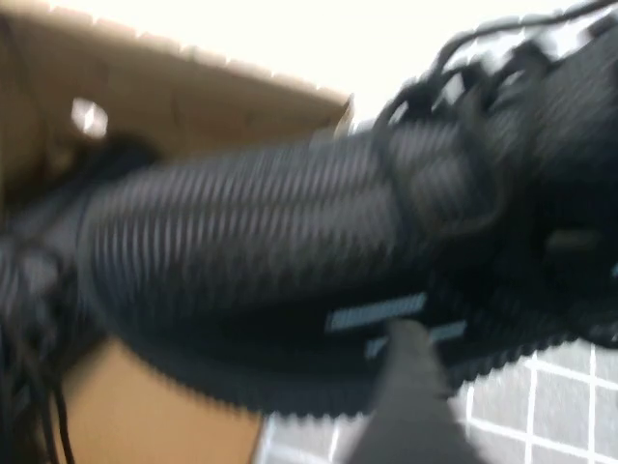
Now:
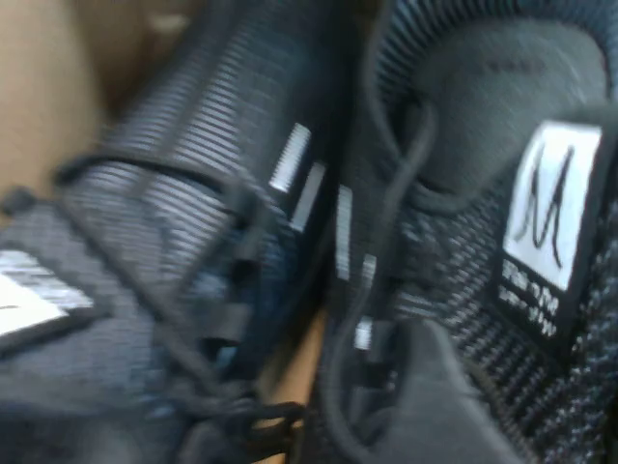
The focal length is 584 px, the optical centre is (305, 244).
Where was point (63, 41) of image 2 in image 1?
out of view
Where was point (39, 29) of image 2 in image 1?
out of view
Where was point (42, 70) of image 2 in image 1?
out of view
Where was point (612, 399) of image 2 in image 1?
on the gripper
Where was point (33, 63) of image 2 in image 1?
out of view
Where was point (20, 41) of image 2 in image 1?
out of view
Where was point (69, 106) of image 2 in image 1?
out of view
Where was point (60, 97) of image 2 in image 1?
out of view
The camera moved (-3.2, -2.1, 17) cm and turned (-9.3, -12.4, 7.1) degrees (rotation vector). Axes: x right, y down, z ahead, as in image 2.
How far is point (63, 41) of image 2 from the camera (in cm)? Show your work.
Same point in image 1: out of view, so can't triangulate
Depth ≈ 21.2 cm
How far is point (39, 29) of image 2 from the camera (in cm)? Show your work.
Same point in image 1: out of view, so can't triangulate
Depth ≈ 20.0 cm
